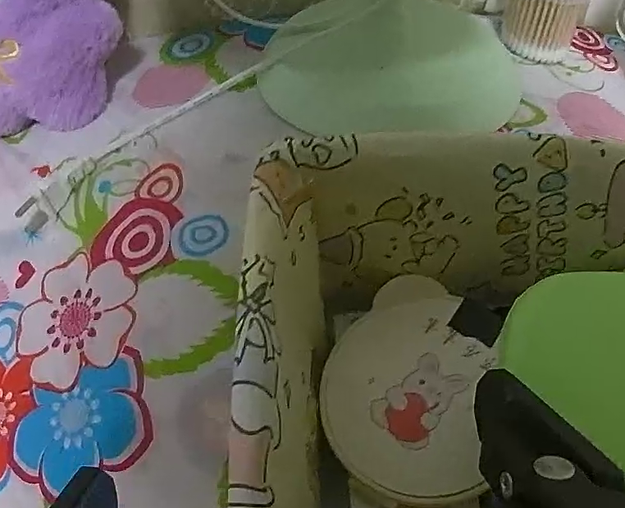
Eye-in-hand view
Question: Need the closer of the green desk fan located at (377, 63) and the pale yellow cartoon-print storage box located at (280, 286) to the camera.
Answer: The pale yellow cartoon-print storage box

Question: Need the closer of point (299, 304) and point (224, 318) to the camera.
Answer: Point (299, 304)

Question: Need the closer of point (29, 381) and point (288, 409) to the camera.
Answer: Point (288, 409)

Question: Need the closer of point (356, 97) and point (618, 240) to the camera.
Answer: Point (618, 240)

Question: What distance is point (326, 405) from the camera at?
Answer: 161 millimetres

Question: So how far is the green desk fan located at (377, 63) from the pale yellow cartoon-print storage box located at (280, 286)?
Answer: 211 millimetres

